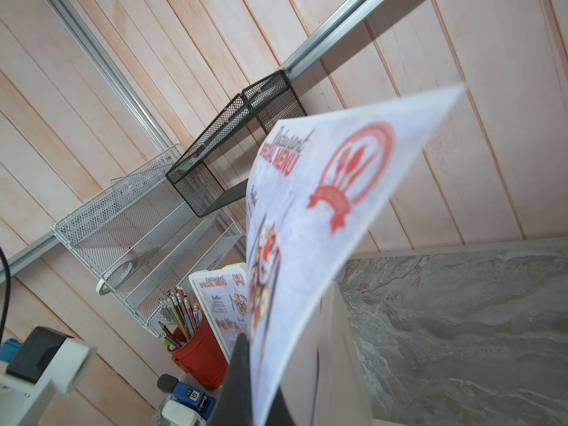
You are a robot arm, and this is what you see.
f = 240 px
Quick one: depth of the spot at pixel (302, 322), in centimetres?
6 cm.
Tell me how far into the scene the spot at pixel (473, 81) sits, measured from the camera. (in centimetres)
34 cm.
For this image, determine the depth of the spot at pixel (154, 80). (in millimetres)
601 mm.
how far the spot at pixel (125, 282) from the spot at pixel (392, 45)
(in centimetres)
66 cm.
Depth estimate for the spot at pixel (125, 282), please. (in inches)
20 in.
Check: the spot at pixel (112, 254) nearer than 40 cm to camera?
No.
